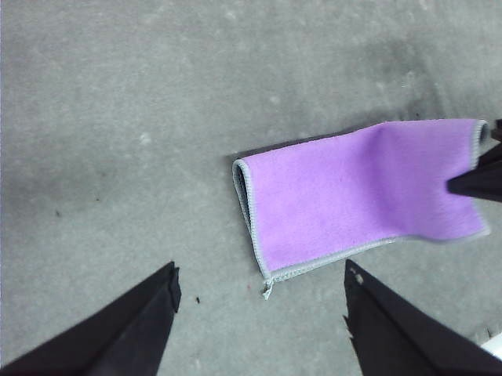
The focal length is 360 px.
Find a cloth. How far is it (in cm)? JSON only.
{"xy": [323, 200], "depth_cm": 33.2}
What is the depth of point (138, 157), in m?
0.29
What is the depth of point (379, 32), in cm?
40.6
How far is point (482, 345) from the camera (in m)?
0.39
